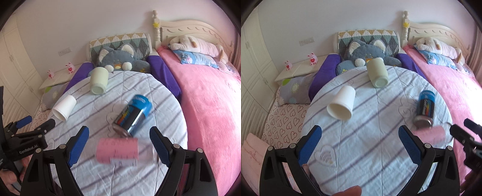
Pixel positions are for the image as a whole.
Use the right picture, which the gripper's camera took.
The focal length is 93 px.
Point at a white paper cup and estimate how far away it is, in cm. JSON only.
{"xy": [341, 104], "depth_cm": 22.4}
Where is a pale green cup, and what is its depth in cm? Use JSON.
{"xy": [377, 73], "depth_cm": 31.2}
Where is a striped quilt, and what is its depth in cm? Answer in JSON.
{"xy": [361, 143], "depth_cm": 22.5}
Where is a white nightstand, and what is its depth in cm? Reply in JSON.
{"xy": [301, 69], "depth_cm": 103.3}
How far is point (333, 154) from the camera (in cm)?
20.7
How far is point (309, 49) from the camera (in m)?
1.081
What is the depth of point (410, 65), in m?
0.697
